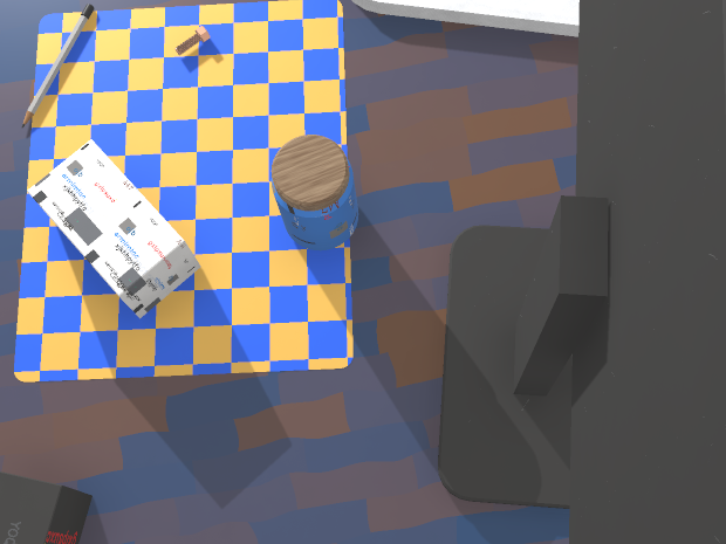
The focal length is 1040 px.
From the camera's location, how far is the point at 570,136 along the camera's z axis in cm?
87.3

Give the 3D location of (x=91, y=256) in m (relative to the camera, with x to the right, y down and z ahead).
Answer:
(-0.206, -0.012, 0.792)

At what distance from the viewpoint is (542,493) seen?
77.5cm

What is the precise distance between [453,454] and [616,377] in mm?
297

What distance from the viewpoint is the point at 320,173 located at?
30.06 inches

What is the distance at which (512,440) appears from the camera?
788mm

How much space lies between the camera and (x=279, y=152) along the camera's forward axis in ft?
2.528

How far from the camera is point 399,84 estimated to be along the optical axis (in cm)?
89.6

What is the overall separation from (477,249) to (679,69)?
0.432 m

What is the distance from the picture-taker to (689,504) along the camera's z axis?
1.164 ft

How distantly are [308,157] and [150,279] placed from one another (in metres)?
0.156

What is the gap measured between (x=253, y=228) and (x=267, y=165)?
0.058 meters

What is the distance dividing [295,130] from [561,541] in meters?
0.397

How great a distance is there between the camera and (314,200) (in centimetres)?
75.7

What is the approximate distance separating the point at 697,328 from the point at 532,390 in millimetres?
428

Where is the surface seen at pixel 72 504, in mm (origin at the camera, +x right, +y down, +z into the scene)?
(-212, 170, 759)

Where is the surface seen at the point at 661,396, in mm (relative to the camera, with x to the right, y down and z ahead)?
(117, 49, 408)

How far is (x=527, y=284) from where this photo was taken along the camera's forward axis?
0.825m
